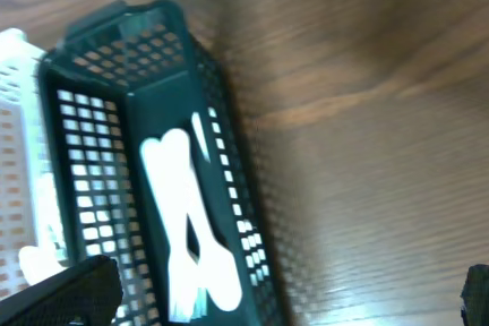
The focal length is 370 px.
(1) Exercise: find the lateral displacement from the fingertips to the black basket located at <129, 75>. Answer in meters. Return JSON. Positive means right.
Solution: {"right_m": -0.139}
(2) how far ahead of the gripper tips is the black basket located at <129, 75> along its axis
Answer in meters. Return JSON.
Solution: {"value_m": 0.243}
